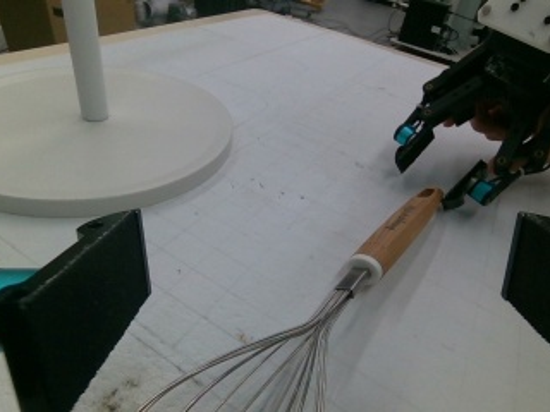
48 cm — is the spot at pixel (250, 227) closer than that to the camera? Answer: Yep
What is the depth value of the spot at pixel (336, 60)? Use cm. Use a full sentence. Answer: The spot at pixel (336, 60) has a depth from the camera of 53.2 cm.
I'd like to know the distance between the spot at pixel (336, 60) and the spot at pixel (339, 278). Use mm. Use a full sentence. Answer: The real-world distance between the spot at pixel (336, 60) and the spot at pixel (339, 278) is approximately 410 mm.
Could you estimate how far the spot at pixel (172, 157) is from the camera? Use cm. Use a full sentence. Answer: From where the picture was taken, the spot at pixel (172, 157) is about 26.4 cm away.
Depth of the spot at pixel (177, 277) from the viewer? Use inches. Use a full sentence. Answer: The distance from the camera to the spot at pixel (177, 277) is 7.7 in.
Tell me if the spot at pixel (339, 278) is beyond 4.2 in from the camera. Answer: Yep
